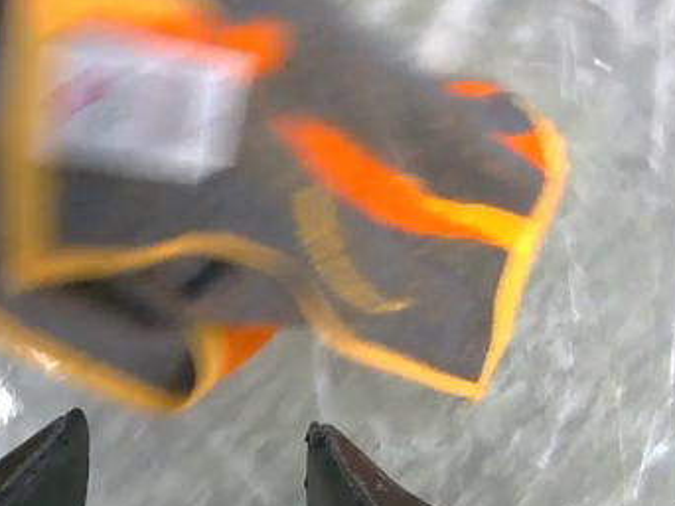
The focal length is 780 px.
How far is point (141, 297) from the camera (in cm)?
25.9
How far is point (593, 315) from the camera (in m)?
0.37
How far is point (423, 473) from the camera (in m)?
0.36
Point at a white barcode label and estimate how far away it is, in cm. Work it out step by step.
Pixel: (139, 109)
Edges: (52, 94), (241, 121)
Span in the image = √((241 − 52)² + (121 − 94)²) = 191 px
Physical span ≈ 5.1 cm
Depth = focal length × physical span ÷ span in the image = 780 × 5.1 ÷ 191 = 20.8 cm
